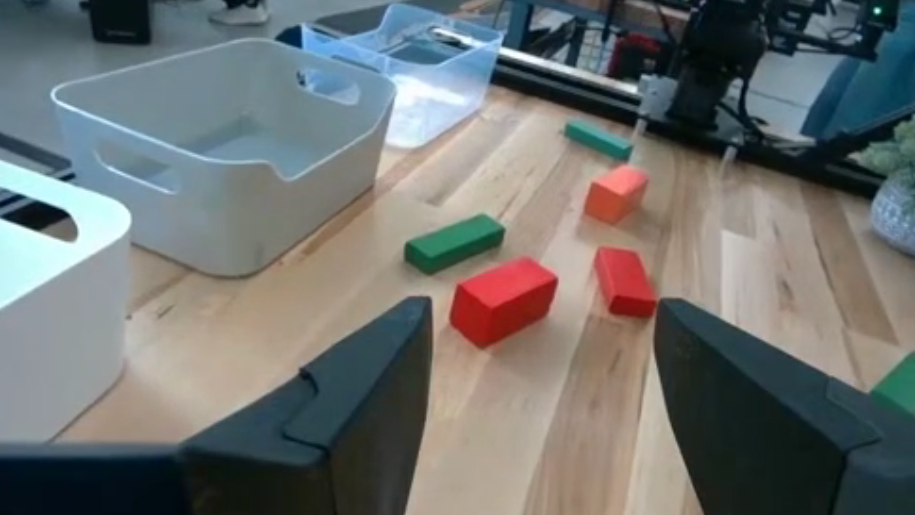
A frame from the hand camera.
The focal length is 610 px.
**How wide is the red block near [504, 299], for grasping purposes? A rough figure will do.**
Around 4 centimeters.

**which one closer to camera, the green block near [446, 246] or the white bin near [216, 197]?**
The white bin.

**How long is the red block near [504, 299] please? A rough figure will do.**
Around 7 centimeters.

